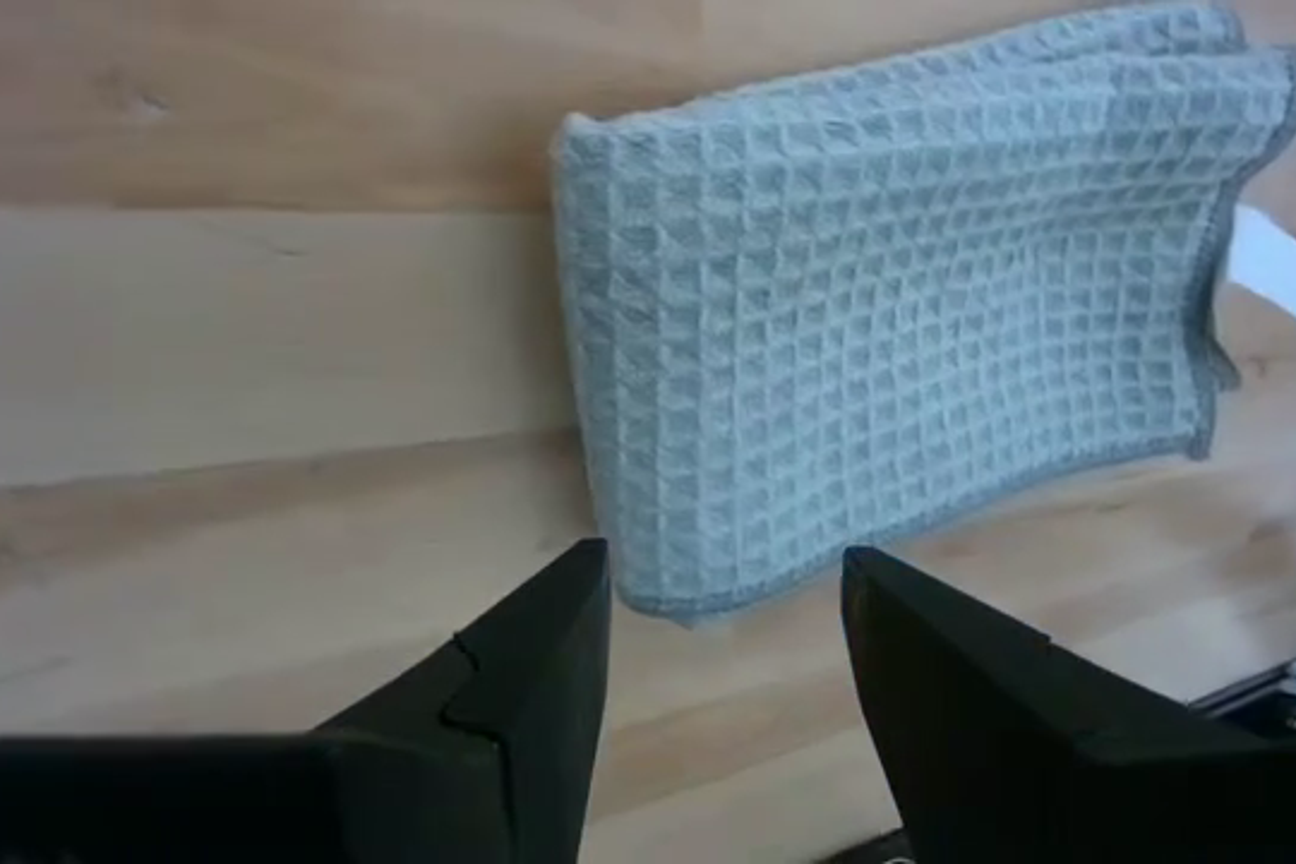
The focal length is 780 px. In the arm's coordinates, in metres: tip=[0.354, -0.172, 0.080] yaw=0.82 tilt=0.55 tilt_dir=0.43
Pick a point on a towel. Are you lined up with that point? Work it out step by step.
Towel: at (894, 248)
Spot straight below the gripper: (590, 431)
Error right in the picture ≈ 0.066 m
Error up in the picture ≈ 0.025 m
Picture right, in the arm's axes = (cos(yaw), sin(yaw)) = (cos(0.82), sin(0.82)) = (0.682, 0.731)
Picture up, in the arm's axes = (-sin(yaw), cos(yaw)) = (-0.731, 0.682)
Move = error right · picture right + error up · picture up = 0.066 · (0.682, 0.731) + 0.025 · (-0.731, 0.682) = (0.027, 0.065) m
New position = tip + move = (0.354, -0.172) + (0.027, 0.065) = (0.381, -0.107) m
Distance to move = √(0.027² + 0.065²) = 0.070 m
Lined up (within 0.02 m)? 0.070 ≥ 0.02, so no
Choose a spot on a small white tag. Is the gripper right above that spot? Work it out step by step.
Small white tag: at (1266, 260)
Spot straight below the gripper: (590, 431)
Error right in the picture ≈ 0.244 m
Error up in the picture ≈ -0.010 m, ignoring height (the point only appears above the landing spot because of the viewpoint)
Picture right, in the arm's axes = (cos(yaw), sin(yaw)) = (cos(0.82), sin(0.82)) = (0.682, 0.731)
Picture up, in the arm's axes = (-sin(yaw), cos(yaw)) = (-0.731, 0.682)
Move = error right · picture right + error up · picture up = 0.244 · (0.682, 0.731) + (-0.010) · (-0.731, 0.682) = (0.174, 0.172) m
New position = tip + move = (0.354, -0.172) + (0.174, 0.172) = (0.528, 0.000) m
Distance to move = √(0.174² + 0.172²) = 0.245 m
Lined up (within 0.02 m)? 0.245 ≥ 0.02, so no
